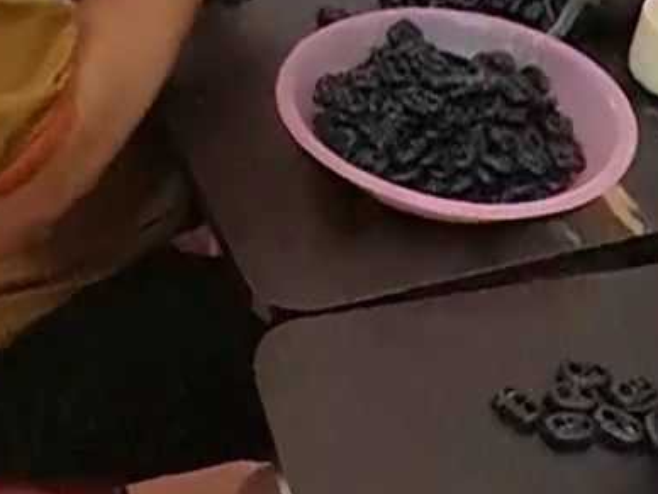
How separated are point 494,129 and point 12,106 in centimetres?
26.1

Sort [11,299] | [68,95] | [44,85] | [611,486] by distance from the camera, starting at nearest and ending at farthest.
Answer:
[611,486]
[44,85]
[68,95]
[11,299]

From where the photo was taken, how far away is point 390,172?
507 millimetres

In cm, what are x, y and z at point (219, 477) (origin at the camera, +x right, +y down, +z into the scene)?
(-13.5, 28.4, 118.0)

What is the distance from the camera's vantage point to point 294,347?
46.6cm

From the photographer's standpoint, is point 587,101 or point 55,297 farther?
point 55,297

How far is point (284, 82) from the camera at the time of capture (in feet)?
1.85

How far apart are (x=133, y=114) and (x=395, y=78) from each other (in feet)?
0.56

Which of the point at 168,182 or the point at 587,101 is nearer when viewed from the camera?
the point at 587,101

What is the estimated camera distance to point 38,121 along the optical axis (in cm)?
46.6

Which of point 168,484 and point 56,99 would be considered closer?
point 56,99

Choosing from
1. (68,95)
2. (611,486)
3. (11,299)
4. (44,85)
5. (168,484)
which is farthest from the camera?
(168,484)

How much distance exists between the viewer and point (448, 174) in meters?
0.52

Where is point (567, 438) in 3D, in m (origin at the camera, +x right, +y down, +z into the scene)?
(0.103, 0.083, 0.424)

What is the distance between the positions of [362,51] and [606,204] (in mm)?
182

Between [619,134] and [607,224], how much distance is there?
0.05 meters

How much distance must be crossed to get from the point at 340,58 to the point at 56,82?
7.29 inches

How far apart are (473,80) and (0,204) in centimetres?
27.3

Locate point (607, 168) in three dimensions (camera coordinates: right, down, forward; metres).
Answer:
(0.144, -0.041, 0.506)

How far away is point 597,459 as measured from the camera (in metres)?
0.42

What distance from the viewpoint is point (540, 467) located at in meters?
0.42

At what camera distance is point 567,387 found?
430mm

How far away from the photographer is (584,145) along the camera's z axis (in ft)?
1.81
